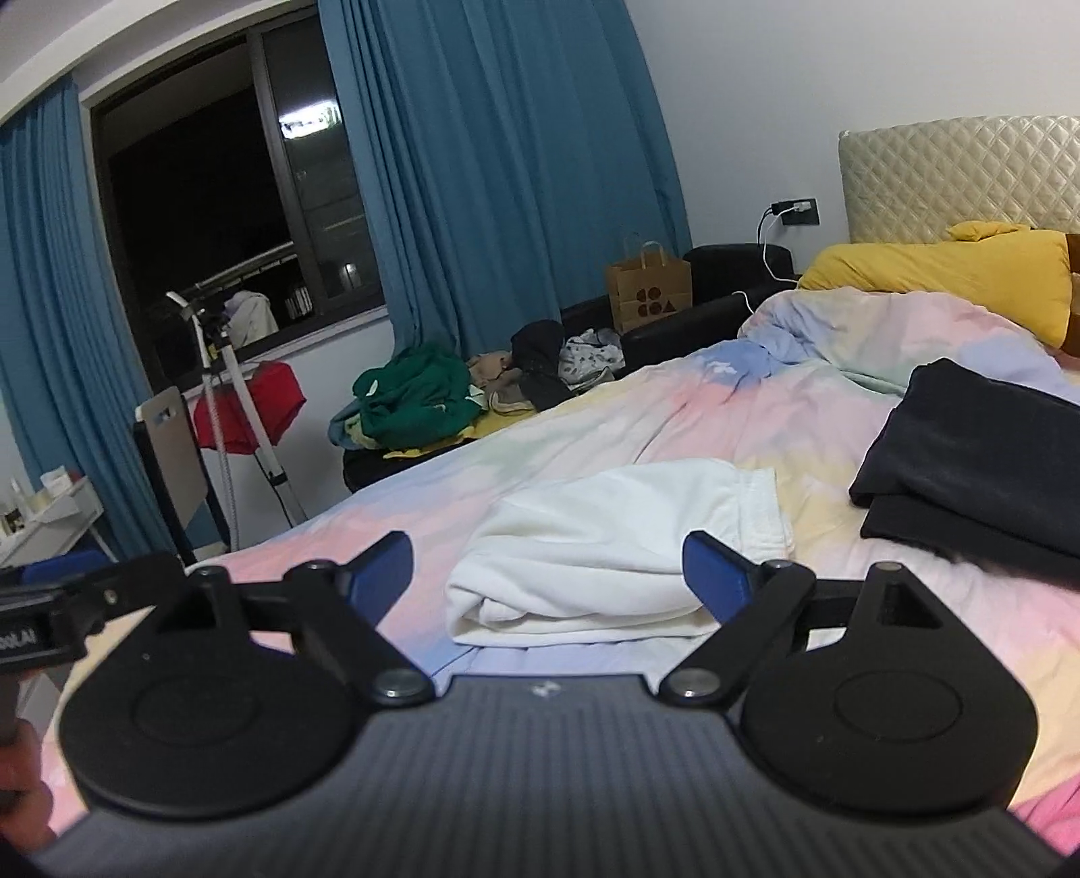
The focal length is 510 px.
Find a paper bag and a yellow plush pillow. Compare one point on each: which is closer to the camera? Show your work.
Paper bag: at (647, 284), depth ≈ 178.5 cm
Yellow plush pillow: at (944, 277), depth ≈ 73.6 cm
Depths: 73.6 < 178.5
Answer: yellow plush pillow
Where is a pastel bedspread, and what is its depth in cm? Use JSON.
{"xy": [776, 419], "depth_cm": 70.1}
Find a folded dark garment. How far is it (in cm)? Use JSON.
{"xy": [979, 458], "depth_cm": 38.0}
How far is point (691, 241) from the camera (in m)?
2.03
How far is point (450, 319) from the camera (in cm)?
185.6
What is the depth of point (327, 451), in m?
1.84
